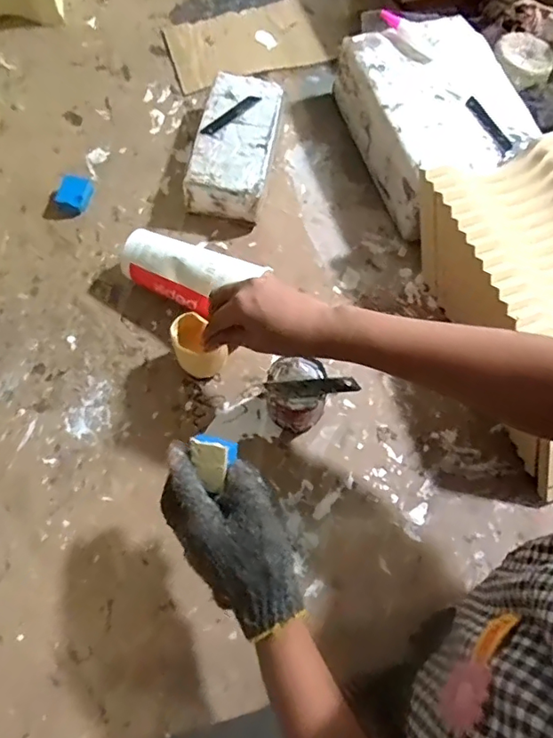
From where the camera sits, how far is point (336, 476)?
0.577 metres

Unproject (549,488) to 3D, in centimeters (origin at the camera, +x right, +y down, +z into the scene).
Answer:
(29.8, 13.0, 57.2)

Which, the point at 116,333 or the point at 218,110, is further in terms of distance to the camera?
the point at 218,110

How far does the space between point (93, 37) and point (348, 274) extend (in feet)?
1.876

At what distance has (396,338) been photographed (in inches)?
18.08

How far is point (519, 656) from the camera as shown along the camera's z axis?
28.0cm

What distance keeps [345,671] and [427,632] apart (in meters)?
0.087

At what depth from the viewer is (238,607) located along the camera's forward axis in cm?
39.7

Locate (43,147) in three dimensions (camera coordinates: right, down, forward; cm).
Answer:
(-33.3, -31.6, 74.9)

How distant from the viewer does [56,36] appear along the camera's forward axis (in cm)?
83.1

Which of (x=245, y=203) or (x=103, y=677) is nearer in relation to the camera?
(x=103, y=677)

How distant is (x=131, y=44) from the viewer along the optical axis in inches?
32.62

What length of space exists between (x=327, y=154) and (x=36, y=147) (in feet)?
1.373

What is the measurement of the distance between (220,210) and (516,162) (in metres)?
0.372

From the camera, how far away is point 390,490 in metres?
0.575

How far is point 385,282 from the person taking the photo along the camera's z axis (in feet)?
2.255

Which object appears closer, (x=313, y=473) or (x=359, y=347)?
(x=359, y=347)

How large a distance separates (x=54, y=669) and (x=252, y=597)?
0.245 meters

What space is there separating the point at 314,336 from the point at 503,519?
296 millimetres

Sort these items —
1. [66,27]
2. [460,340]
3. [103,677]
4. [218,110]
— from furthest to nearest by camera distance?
1. [66,27]
2. [218,110]
3. [103,677]
4. [460,340]

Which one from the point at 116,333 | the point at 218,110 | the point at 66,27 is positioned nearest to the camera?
the point at 116,333

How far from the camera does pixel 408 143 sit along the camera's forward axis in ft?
2.142

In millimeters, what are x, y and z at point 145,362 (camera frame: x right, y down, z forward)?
(-155, -8, 621)
